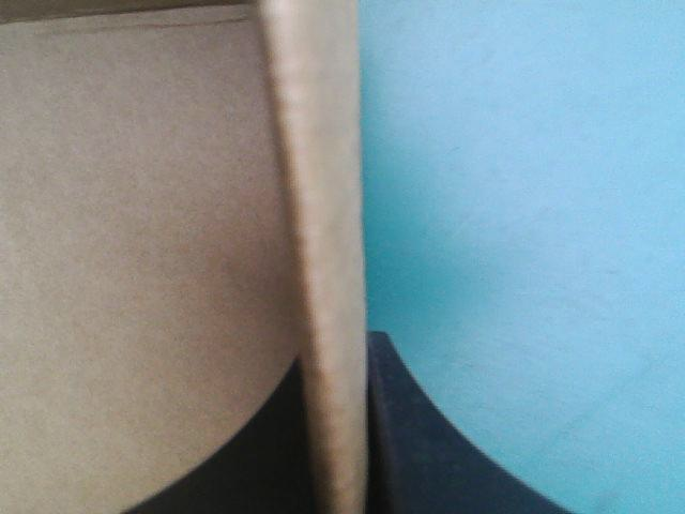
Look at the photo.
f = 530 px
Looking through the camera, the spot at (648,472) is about nineteen centimetres away.
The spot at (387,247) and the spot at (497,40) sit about eight centimetres from each other.
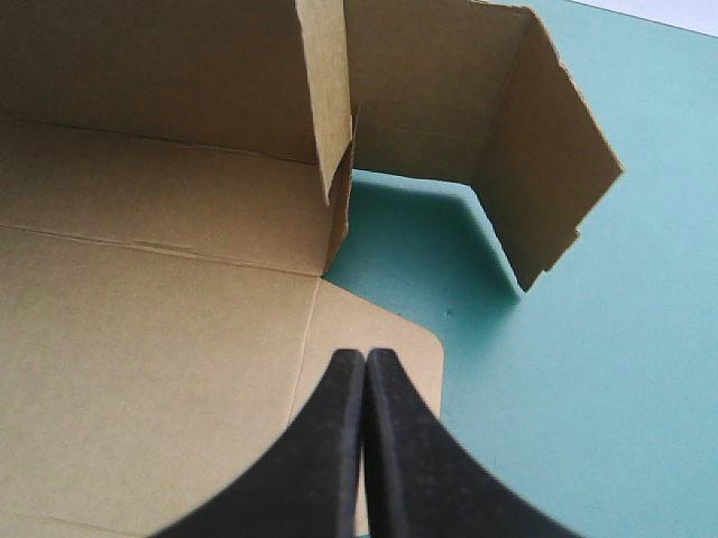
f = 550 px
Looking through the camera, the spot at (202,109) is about forty centimetres away.
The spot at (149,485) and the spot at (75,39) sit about twenty-seven centimetres from each other.
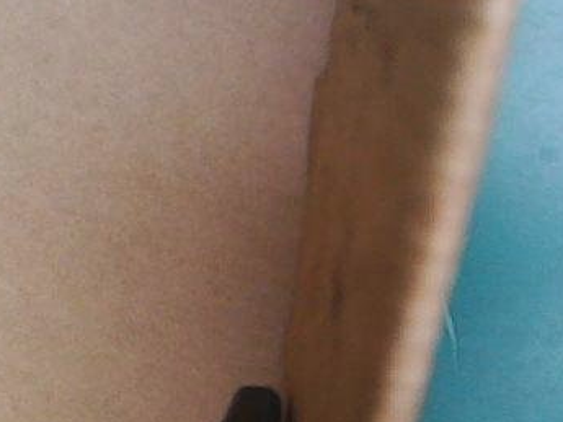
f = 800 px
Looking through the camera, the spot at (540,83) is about fifteen centimetres away.
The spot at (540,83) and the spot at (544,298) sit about four centimetres from each other.
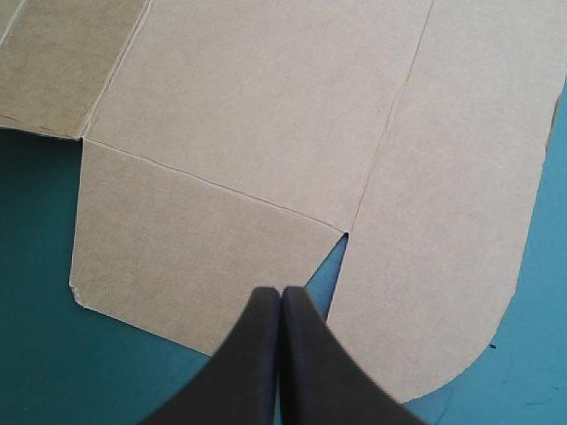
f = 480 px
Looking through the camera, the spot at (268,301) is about eleven centimetres away.
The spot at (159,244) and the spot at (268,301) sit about eighteen centimetres from each other.
